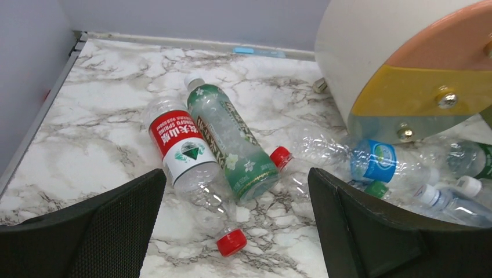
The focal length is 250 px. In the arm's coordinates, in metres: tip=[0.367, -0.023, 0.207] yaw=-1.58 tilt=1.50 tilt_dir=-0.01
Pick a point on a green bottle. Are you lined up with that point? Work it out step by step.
Green bottle: at (246, 164)
Where the gripper would land if lowered vertically: (219, 241)
Error right in the image ≈ 0.026 m
Error up in the image ≈ 0.084 m
Image right, in the arm's axes = (cos(yaw), sin(yaw)) = (cos(-1.58), sin(-1.58)) = (-0.009, -1.000)
Image up, in the arm's axes = (-sin(yaw), cos(yaw)) = (1.000, -0.009)
Move = error right × image right + error up × image up = 0.026 × (-0.009, -1.000) + 0.084 × (1.000, -0.009) = (0.084, -0.027) m
New position = tip + move = (0.367, -0.023) + (0.084, -0.027) = (0.451, -0.050) m
Length of the move = √(0.084² + (-0.027)²) = 0.088 m
Lined up (within 0.02 m)? 0.088 ≥ 0.02, so no
